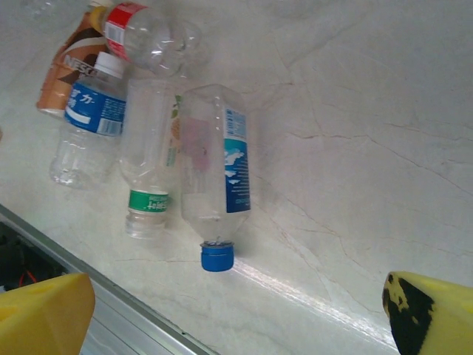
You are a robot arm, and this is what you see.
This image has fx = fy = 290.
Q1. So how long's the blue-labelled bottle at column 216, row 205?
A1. 161 millimeters

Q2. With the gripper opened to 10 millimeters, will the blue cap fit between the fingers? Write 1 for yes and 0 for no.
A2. 0

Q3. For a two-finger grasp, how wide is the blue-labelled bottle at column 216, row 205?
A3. 61 millimeters

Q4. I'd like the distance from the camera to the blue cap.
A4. 255 millimeters

